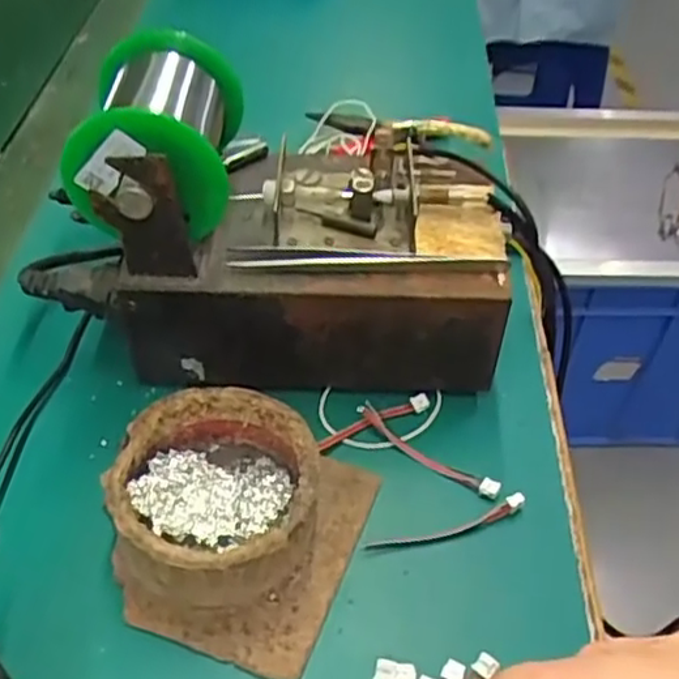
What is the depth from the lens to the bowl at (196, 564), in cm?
32.4
